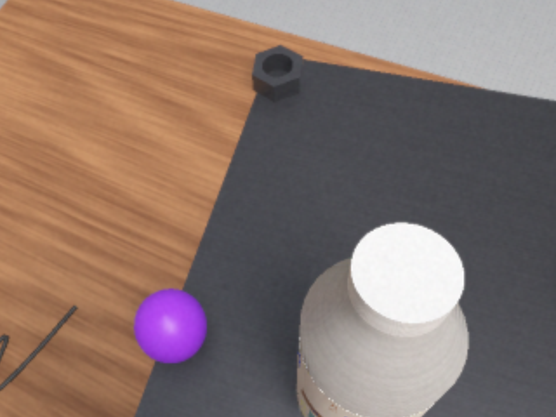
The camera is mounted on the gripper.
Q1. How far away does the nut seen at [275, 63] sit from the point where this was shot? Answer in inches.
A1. 16.9in

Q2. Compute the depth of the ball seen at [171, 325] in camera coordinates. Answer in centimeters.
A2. 30.9cm

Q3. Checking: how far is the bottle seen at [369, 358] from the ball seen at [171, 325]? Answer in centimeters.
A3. 13.8cm

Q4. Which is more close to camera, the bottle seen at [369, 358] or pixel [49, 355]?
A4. The bottle seen at [369, 358]

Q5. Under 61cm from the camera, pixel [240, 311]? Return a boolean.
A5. True

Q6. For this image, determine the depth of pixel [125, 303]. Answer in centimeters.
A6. 35.8cm

